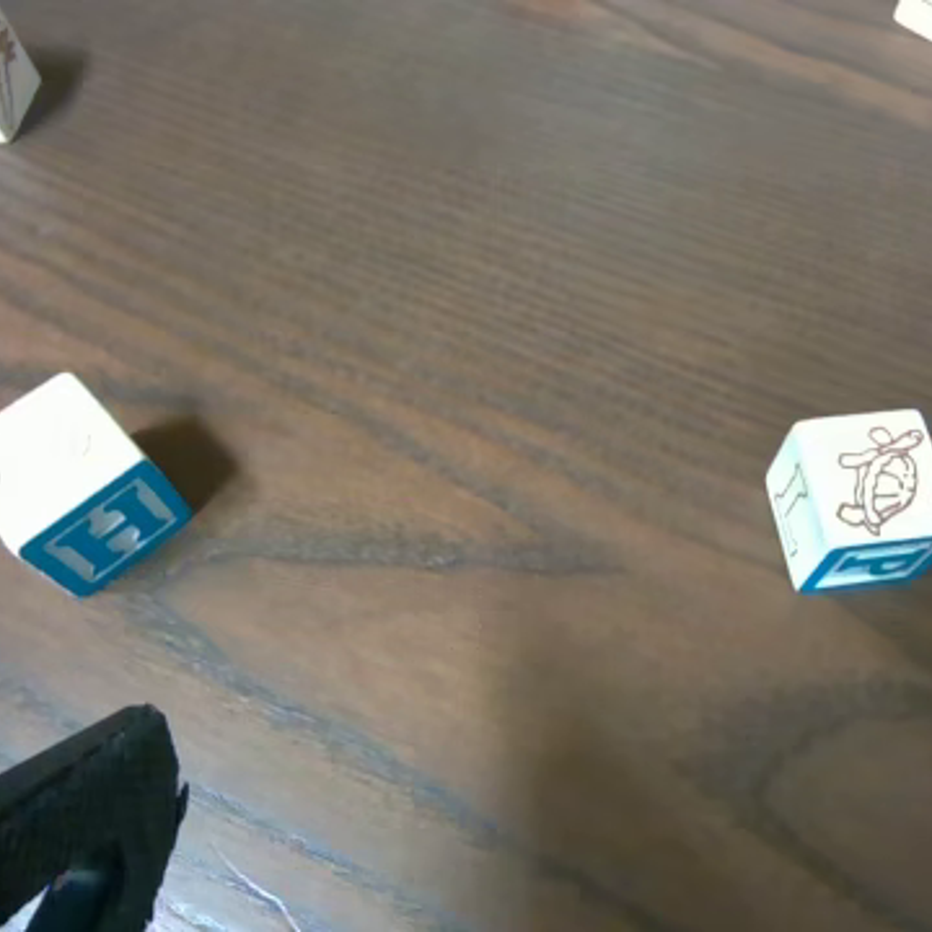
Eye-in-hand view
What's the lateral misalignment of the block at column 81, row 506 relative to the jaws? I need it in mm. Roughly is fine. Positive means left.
99

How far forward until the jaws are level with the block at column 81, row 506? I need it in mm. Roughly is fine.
76

